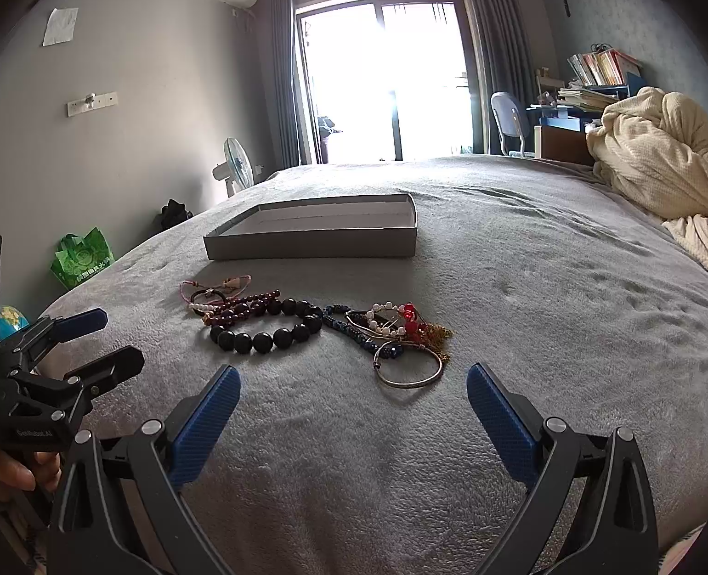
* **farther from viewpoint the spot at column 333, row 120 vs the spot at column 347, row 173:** spot at column 333, row 120
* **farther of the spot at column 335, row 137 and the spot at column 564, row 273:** spot at column 335, row 137
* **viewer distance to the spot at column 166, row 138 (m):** 1.3
